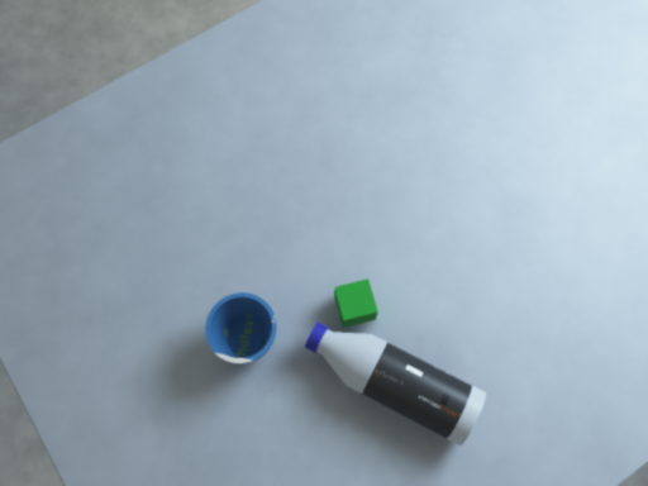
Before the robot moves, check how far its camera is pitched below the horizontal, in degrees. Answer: approx. 70 deg
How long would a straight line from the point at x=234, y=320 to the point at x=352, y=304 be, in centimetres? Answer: approx. 13.0 cm
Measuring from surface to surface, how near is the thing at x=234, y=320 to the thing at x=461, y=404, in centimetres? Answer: approx. 3.2 cm
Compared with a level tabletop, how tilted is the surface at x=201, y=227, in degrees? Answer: approx. 0 deg
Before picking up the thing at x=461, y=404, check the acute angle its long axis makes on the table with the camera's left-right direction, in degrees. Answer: approx. 28 deg
